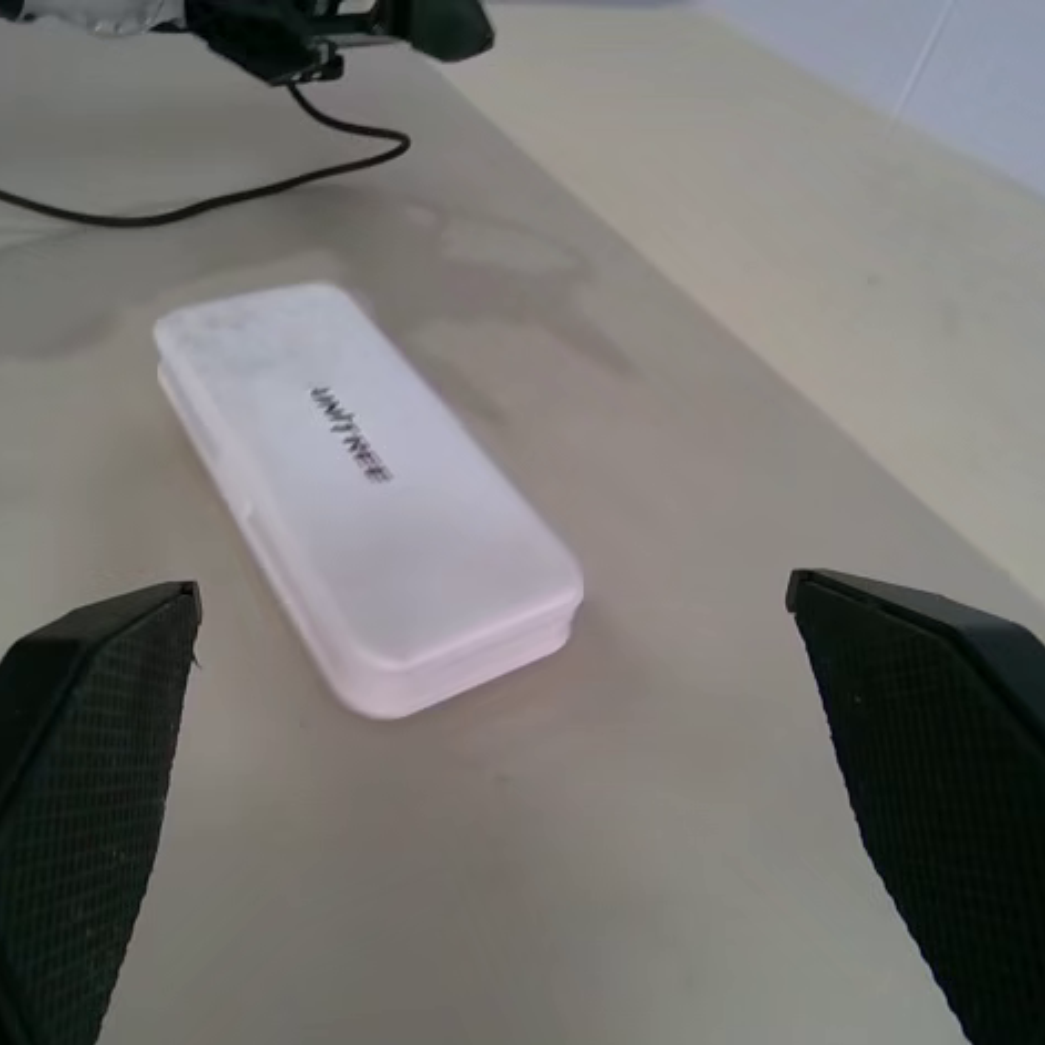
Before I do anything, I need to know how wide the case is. My estimate is 8.6 centimetres.
